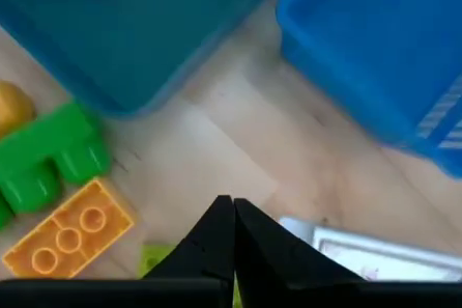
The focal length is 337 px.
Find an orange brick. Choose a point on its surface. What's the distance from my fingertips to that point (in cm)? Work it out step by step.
Where the fingertips would meet: pixel (233, 210), depth ≈ 10.9 cm
Orange brick: pixel (69, 228), depth ≈ 17.1 cm
Forward = object depth − fingertip depth = 17.1 − 10.9 = 6.2 cm
Right of the fingertips ≈ -7.8 cm
Down from the fingertips ≈ 2.0 cm
Total distance = √(forward² + right² + down²) = √(6.2² + (-7.8)² + 2.0²) = 10.2 cm
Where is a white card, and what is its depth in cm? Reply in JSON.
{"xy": [392, 261], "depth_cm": 18.1}
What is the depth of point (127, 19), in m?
0.198
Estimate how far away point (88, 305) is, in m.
0.035
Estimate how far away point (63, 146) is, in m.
0.164
